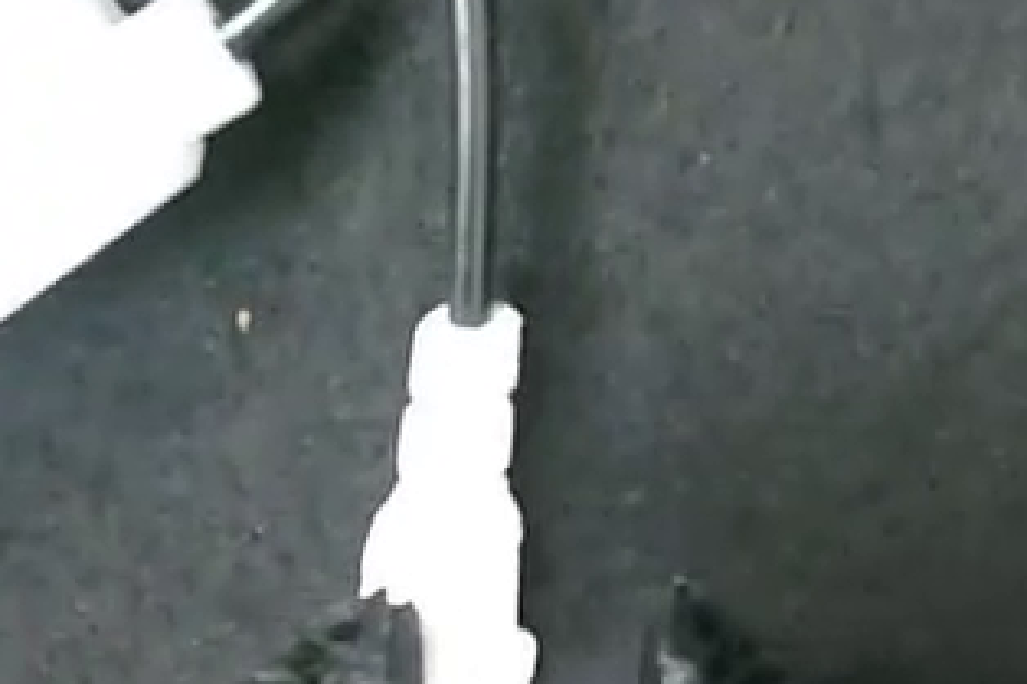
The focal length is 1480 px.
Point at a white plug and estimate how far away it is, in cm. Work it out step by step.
Position in the image: (443, 541)
Opposite edges: (364, 595), (518, 595)
Span in the image = 518 - 364 = 154 px
Actual span ≈ 1.4 cm
Distance from the camera = focal length * actual span / span in the image = 1480 * 1.4 / 154 = 13.5 cm
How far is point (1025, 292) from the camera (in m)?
0.12
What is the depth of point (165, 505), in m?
0.13
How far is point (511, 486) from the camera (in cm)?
13.2
